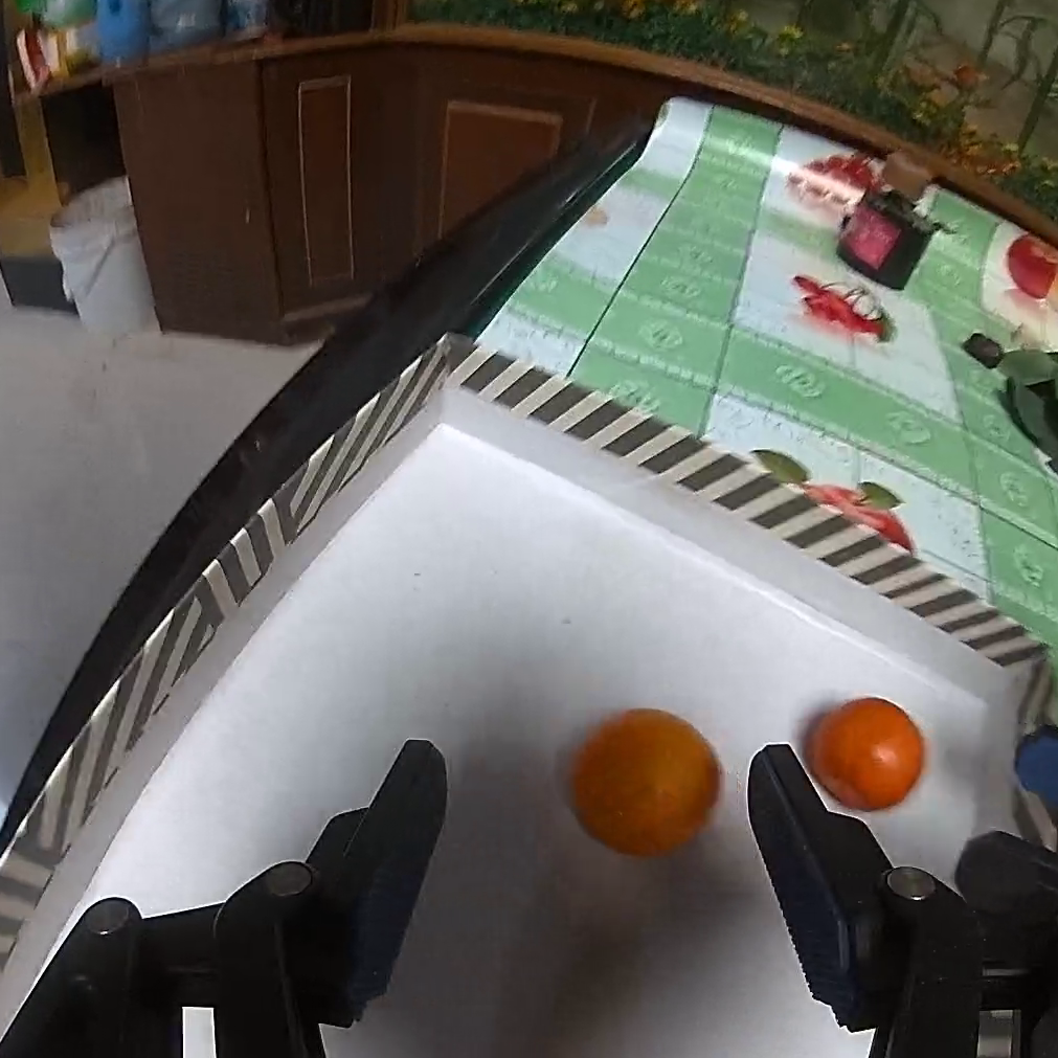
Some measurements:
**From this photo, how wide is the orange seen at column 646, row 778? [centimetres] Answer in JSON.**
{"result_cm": 3.4}

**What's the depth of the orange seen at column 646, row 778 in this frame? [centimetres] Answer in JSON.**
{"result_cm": 14.0}

